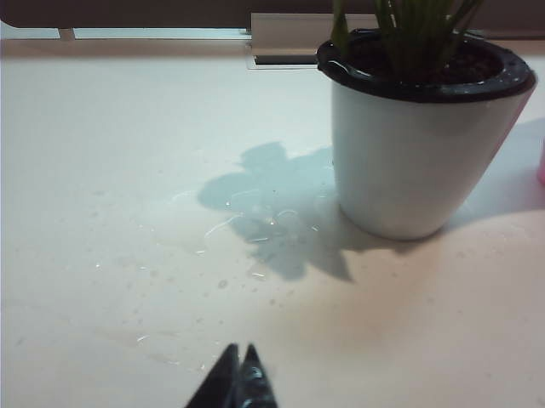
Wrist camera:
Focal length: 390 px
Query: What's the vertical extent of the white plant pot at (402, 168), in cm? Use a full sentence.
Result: The white plant pot at (402, 168) stands 12.4 centimeters high.
